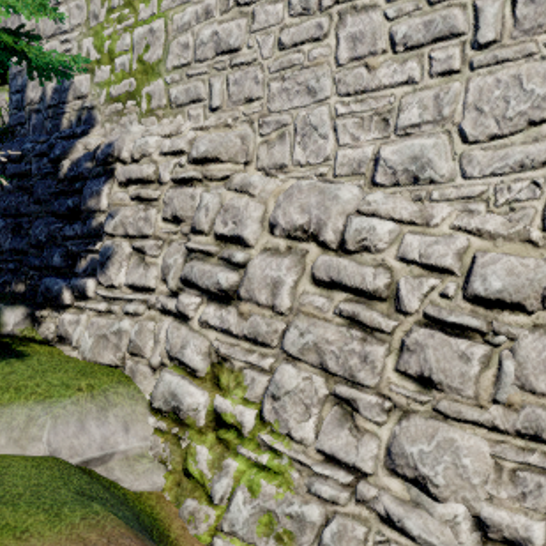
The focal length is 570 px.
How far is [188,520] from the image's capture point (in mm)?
5543

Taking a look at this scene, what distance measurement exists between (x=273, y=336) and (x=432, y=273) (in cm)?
166

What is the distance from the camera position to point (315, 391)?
16.2ft

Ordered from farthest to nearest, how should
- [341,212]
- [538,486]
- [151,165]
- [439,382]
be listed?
[151,165], [341,212], [439,382], [538,486]

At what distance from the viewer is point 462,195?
186 inches

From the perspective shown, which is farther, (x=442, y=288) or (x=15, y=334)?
(x=15, y=334)

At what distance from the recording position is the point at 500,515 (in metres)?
3.65

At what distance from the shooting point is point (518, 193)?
4.34 meters

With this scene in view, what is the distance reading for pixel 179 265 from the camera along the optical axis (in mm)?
6657

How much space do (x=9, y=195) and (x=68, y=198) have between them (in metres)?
1.69

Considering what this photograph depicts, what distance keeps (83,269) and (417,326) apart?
518 cm

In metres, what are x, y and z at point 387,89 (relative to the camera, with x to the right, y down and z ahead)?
(1.09, -1.63, 5.40)

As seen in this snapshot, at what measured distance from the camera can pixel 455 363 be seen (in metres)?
4.09

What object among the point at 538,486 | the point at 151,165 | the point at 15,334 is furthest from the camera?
the point at 15,334

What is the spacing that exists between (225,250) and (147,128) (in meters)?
2.67

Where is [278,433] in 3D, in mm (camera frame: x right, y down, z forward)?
(58, 1516, 5205)

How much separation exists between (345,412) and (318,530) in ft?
3.46

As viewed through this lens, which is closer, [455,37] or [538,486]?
[538,486]

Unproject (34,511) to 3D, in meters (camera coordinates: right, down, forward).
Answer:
(-1.56, 1.61, 3.90)

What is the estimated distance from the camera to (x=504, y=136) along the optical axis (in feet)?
14.7

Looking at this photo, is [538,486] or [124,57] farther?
[124,57]

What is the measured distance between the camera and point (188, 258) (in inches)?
260

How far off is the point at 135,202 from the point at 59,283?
67.4 inches
